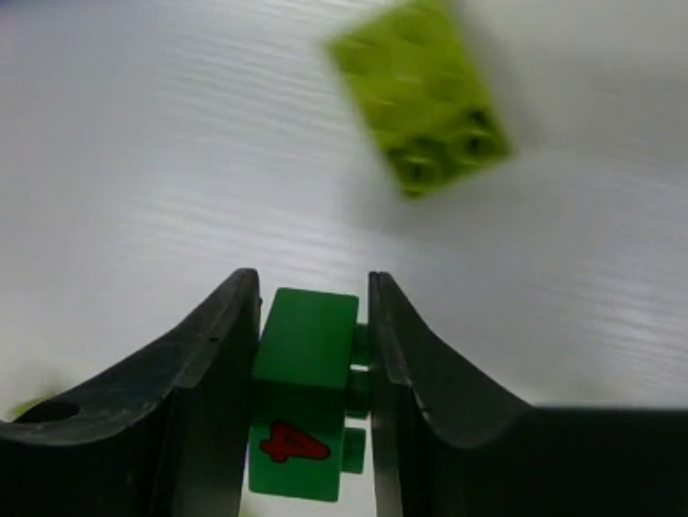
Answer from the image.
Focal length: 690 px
(1) Range to pixel [310, 372] in centimeters? Roughly is fine. Digits only.
Solution: 13
(2) i need the depth for pixel [193, 177]
Measure in centimeters. Roughly is fine. Digits only.
Solution: 21
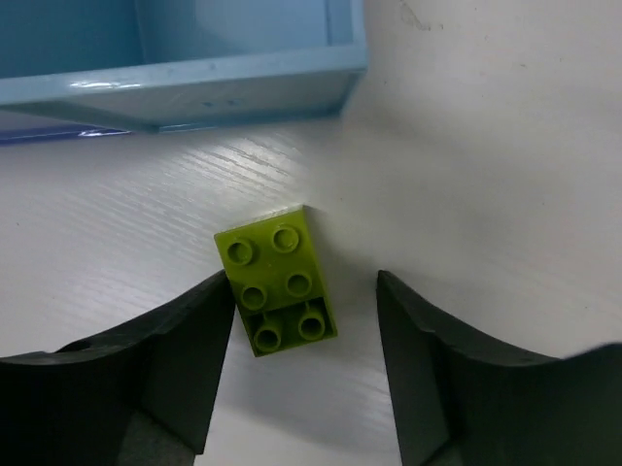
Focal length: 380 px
(3) Range to pixel [422, 126] in centimeters? Roughly is fine. Digits only.
Solution: 14
(4) i need the depth for pixel [448, 446]
Measure in centimeters. Roughly is fine. Digits only.
Solution: 7
